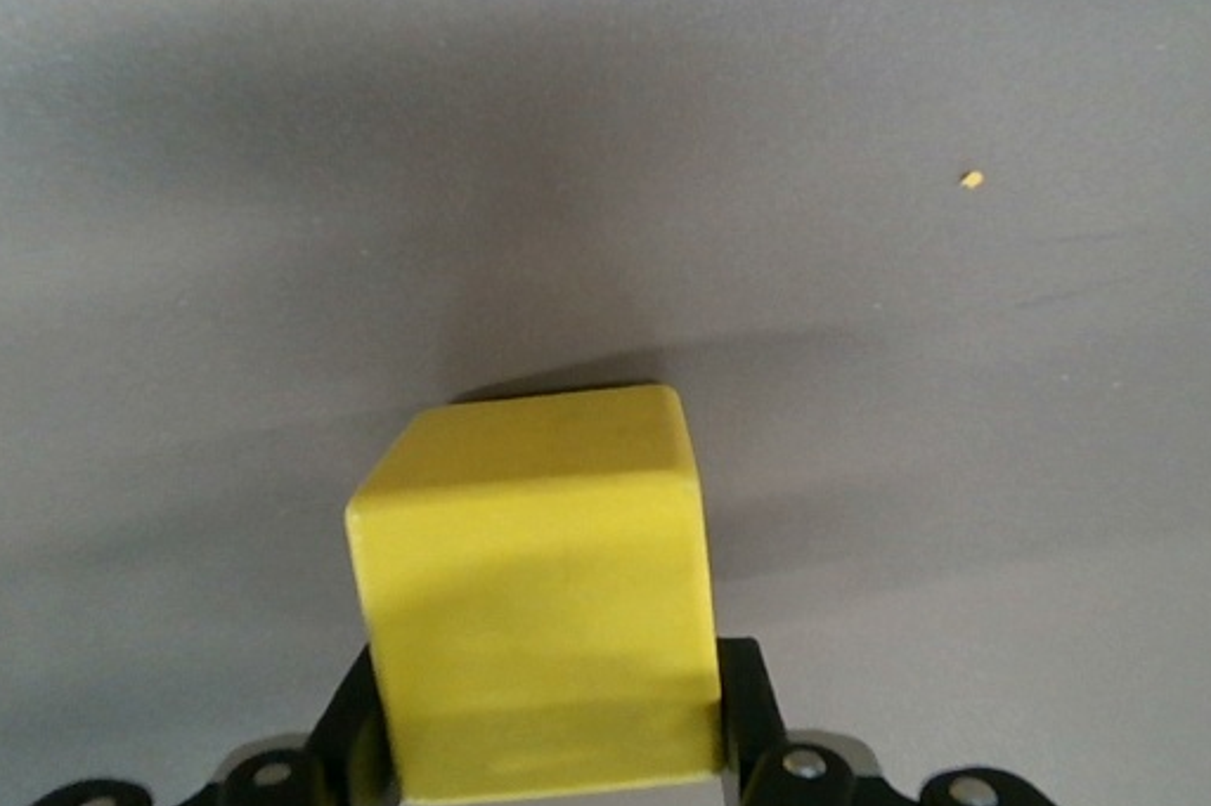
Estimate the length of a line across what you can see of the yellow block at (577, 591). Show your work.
Real size ≈ 4.6 cm
Opposite edges: (368, 614), (709, 578)
Apparent size = √((709 − 368)² + (614 − 578)²) = 343 px
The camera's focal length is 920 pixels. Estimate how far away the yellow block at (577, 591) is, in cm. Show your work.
Distance = focal length × real size / apparent size = 920 × 4.6 / 343 = 12.3 cm
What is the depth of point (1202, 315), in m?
0.168
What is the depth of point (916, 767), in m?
0.211
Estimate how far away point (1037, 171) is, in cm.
15.7
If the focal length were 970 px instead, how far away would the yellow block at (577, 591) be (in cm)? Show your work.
Distance = focal length × real size / apparent size = 970 × 4.6 / 343 = 13.0 cm
